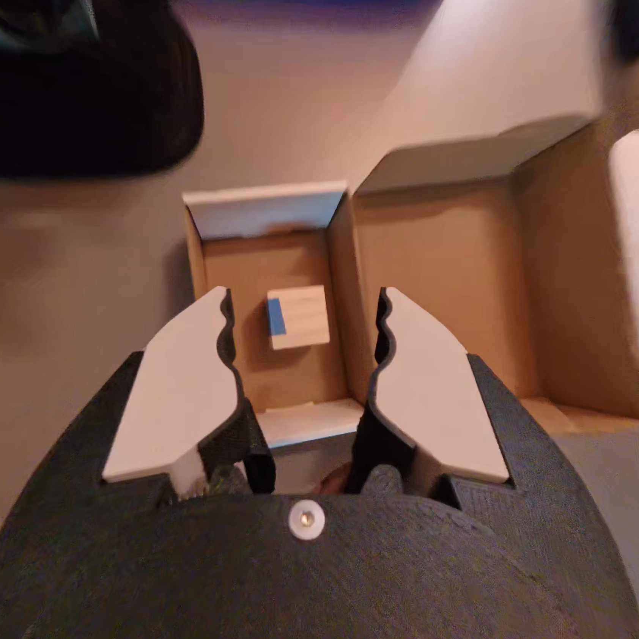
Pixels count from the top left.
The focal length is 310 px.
> distance camera the box lid located at column 508, row 59
Use a full sentence.
The camera is separated from the box lid located at column 508, row 59 by 28.9 cm.
> Compute the depth difference, the spot at column 628, row 50 minus the spot at column 516, row 348. Use a full sentence.
The additional distance from the camera to the spot at column 628, row 50, beyond the spot at column 516, row 348, is 11.4 cm.
> Tell me how far into the scene the wooden cube located at column 303, row 315 sits, measured from the camera. Use a full sentence.
The depth of the wooden cube located at column 303, row 315 is 20.5 cm.
> Which one is less deep in the scene, the spot at column 164, row 458 or the spot at column 136, row 110? Use a full sentence.
Between the spot at column 136, row 110 and the spot at column 164, row 458, the nearer to the camera turns out to be the spot at column 164, row 458.
> So how far away from us is the open cardboard mailer box located at column 194, row 256 in this picture? Use a full sentence.
The z-distance from the camera to the open cardboard mailer box located at column 194, row 256 is 18.7 cm.
> how about the spot at column 248, row 233, is it farther than 10 cm from the camera
yes
